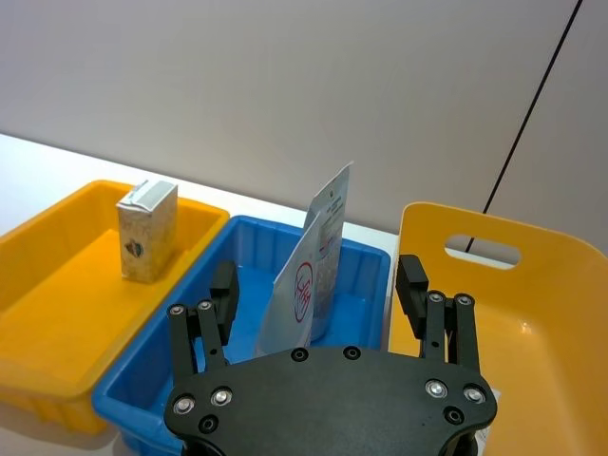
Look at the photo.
The actual length of the slim tan carton is close to 106mm.
The slim tan carton seen at (147, 233) and the tall pale blue-white pouch seen at (309, 275) are 181mm apart.
The tall pale blue-white pouch lies at roughly 232mm from the camera.
